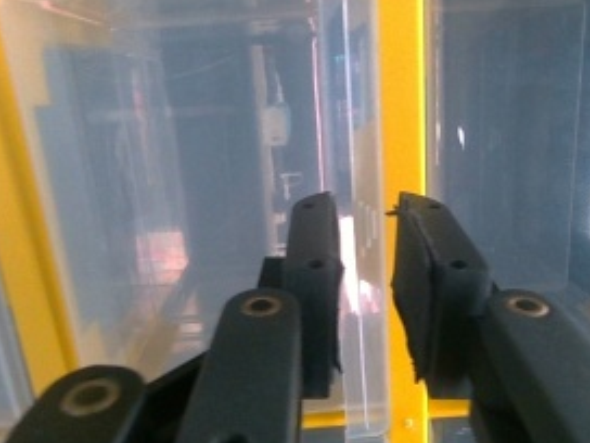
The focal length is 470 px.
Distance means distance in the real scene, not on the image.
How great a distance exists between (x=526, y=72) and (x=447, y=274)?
0.475 feet

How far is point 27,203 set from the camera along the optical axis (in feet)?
0.325

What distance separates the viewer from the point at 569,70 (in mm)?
176

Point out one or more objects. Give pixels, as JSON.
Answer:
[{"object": "drawer", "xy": [194, 211]}]

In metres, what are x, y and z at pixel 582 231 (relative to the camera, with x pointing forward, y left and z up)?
(0.188, -0.120, -0.004)

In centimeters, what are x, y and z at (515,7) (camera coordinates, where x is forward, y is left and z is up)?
(17.6, -8.5, 8.3)

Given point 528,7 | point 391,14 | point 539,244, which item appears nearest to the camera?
point 391,14

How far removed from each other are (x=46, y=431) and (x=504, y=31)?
19.2 cm

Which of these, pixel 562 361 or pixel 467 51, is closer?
pixel 562 361

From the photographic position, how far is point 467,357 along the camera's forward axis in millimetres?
74

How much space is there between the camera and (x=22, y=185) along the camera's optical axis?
9.8 centimetres

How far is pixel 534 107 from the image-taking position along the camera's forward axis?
0.182 metres

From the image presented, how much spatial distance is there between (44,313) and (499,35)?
17.9cm

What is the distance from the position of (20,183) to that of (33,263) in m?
0.017

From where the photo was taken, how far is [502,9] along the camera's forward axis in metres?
0.177

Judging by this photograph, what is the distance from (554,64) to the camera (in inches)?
6.97

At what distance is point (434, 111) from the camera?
0.621 feet

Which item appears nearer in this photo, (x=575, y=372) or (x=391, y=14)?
(x=575, y=372)
